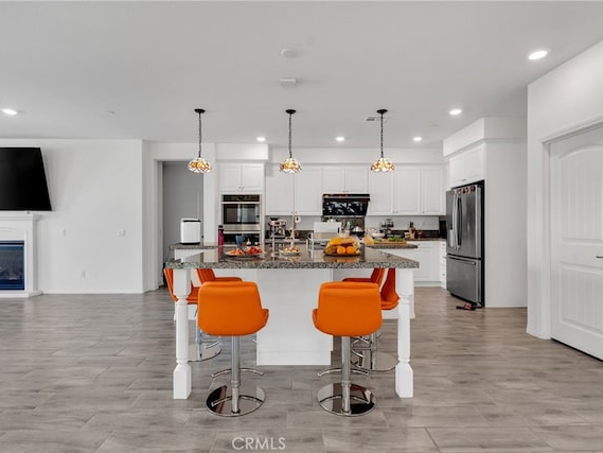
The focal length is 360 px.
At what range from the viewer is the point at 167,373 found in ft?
9.70

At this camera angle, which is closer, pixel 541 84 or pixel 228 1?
pixel 228 1

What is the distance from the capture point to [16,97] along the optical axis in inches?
167

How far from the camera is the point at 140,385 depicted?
2.74 meters

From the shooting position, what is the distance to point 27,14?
258 centimetres

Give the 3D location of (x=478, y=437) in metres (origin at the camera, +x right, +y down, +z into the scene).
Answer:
(1.03, 1.23, 2.10)

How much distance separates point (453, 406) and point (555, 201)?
2.56 m

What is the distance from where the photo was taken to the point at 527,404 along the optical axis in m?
2.47

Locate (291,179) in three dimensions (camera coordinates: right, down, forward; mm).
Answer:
(-198, -960, 7314)

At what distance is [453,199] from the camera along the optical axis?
6.12 metres

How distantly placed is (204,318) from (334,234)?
3.62 metres

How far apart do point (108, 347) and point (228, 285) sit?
7.14 ft

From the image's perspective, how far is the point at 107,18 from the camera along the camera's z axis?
2.63 meters

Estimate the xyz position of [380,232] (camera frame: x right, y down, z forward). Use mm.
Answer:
(1653, 131, 7448)

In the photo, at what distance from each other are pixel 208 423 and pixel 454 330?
3085 millimetres

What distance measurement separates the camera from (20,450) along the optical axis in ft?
6.43

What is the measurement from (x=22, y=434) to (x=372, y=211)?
6.32 metres

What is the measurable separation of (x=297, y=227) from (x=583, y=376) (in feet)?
17.7

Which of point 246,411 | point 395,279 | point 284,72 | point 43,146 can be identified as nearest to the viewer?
point 246,411

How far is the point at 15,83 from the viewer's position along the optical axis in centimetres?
384

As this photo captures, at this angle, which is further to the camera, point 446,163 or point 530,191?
point 446,163

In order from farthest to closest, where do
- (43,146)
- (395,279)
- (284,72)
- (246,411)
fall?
(43,146), (284,72), (395,279), (246,411)
